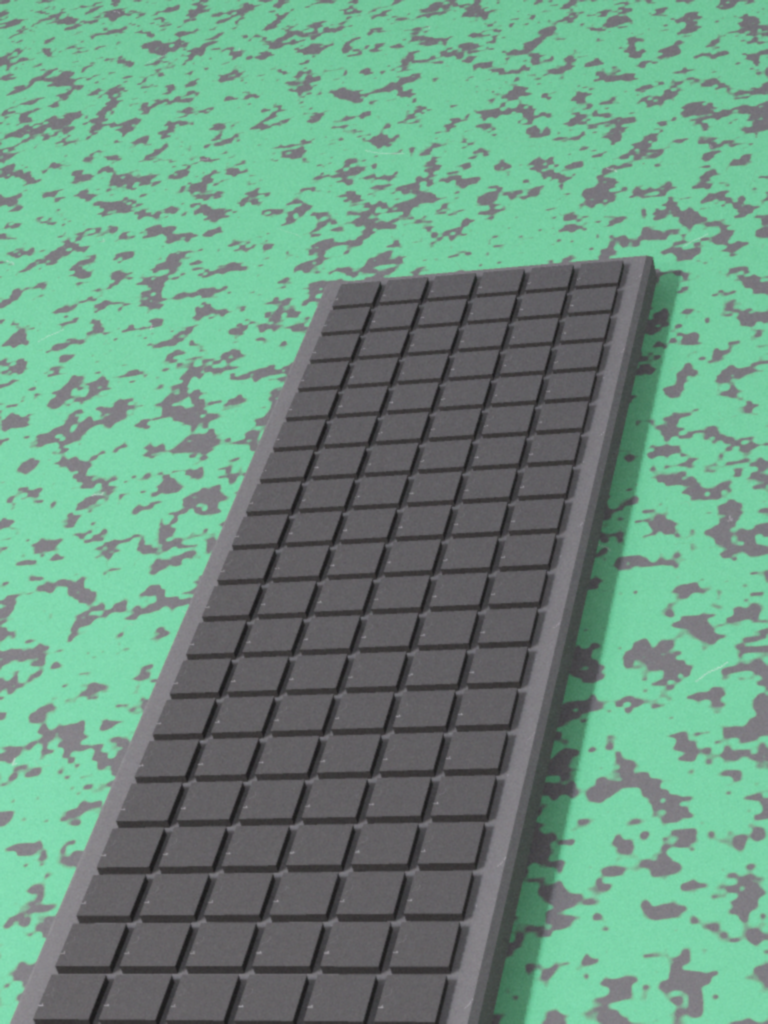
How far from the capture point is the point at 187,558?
2.737ft

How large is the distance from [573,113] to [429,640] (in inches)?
15.17

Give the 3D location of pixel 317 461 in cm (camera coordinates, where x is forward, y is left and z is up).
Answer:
(83.5, 2.3, 1.7)

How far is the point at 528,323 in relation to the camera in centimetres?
88.0

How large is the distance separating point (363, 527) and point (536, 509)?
0.190 feet

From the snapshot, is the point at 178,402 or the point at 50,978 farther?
the point at 178,402

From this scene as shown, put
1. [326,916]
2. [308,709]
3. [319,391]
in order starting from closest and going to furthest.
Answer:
1. [326,916]
2. [308,709]
3. [319,391]

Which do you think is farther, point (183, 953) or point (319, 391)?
point (319, 391)

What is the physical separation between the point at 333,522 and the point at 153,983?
0.676ft

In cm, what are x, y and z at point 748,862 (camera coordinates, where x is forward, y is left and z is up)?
(65.5, -9.9, -9.5)

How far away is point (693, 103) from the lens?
1.035 m

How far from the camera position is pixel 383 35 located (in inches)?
45.90

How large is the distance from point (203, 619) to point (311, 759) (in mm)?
88

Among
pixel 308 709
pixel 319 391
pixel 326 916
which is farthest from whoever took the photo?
pixel 319 391

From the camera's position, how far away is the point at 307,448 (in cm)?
84.6

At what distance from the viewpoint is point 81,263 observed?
3.401ft

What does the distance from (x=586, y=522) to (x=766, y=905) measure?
0.174 metres

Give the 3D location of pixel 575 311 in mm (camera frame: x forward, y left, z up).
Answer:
(880, -70, 73)

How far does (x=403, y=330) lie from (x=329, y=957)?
0.320 m

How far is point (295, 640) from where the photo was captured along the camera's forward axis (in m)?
0.754

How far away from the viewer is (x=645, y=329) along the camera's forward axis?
0.887 metres

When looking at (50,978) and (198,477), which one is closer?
(50,978)

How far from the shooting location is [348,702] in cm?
72.2
